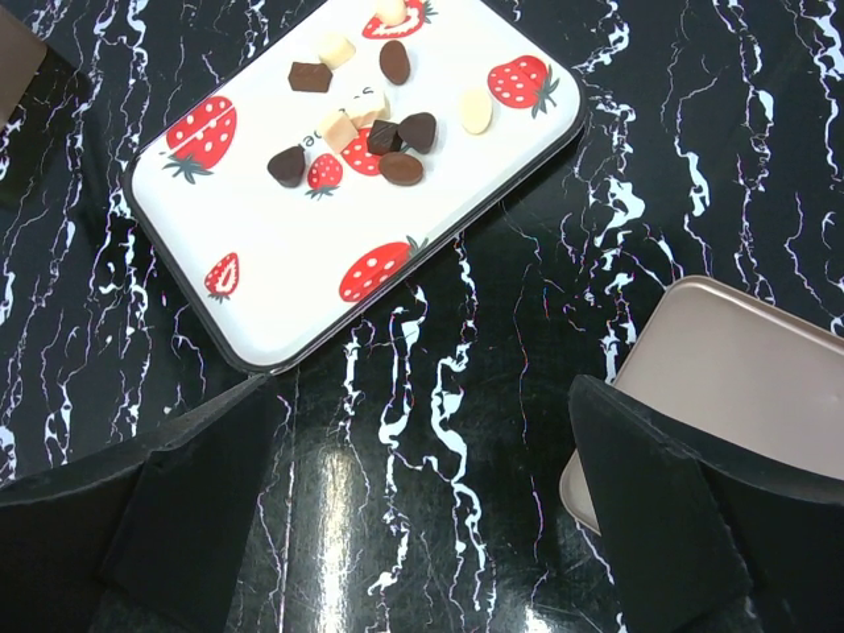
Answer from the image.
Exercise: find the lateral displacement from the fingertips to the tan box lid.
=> 20.9 centimeters to the right
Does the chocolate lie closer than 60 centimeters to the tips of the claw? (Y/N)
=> Y
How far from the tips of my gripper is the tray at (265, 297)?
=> approx. 30.3 centimeters
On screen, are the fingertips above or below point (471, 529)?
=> above
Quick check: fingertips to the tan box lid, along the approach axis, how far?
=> approx. 10.6 centimeters
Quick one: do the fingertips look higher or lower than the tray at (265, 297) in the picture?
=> lower
